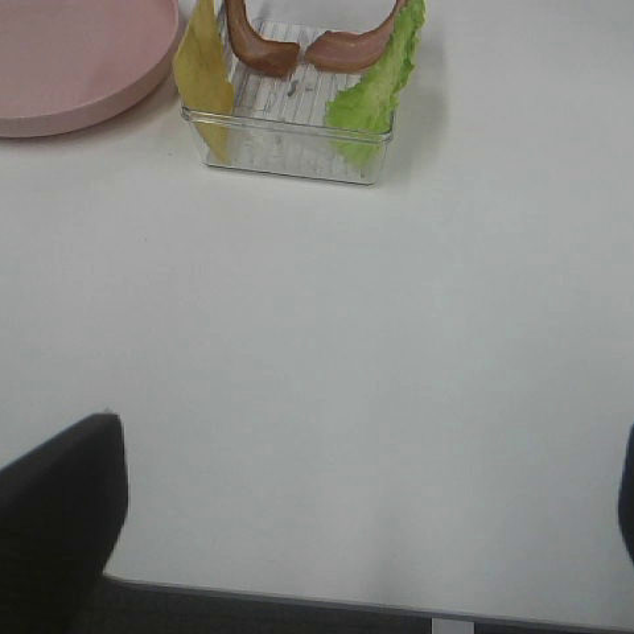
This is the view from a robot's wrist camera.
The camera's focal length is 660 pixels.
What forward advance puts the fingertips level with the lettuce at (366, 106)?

The lettuce at (366, 106): 34.2 cm.

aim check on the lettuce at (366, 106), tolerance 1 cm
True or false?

False.

